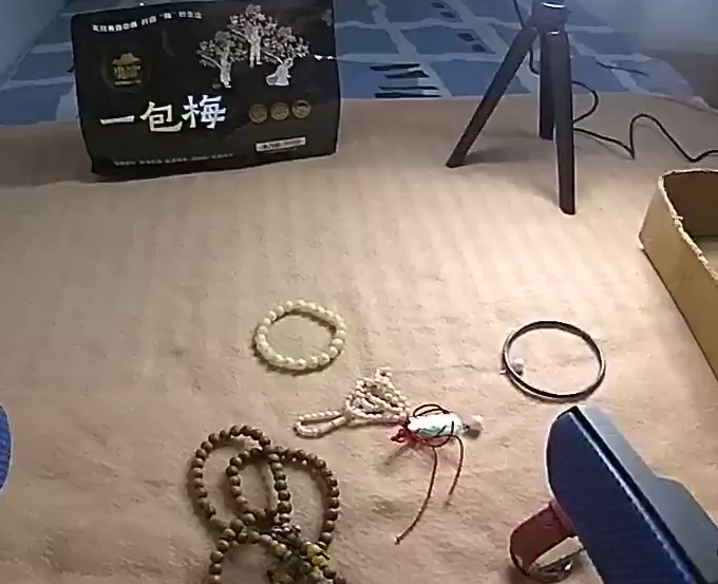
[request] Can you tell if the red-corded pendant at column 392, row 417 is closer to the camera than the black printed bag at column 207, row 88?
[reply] yes
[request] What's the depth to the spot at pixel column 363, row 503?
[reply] 329 mm
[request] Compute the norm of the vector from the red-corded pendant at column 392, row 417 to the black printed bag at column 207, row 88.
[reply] 335 mm
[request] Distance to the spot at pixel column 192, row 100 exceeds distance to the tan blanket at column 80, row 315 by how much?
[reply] 113 mm
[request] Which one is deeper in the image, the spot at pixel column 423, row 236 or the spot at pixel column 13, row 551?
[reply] the spot at pixel column 423, row 236
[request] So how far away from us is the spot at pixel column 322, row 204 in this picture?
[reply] 539 mm
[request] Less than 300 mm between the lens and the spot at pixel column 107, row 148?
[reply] no
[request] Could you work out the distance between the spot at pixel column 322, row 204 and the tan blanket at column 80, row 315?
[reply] 219 mm
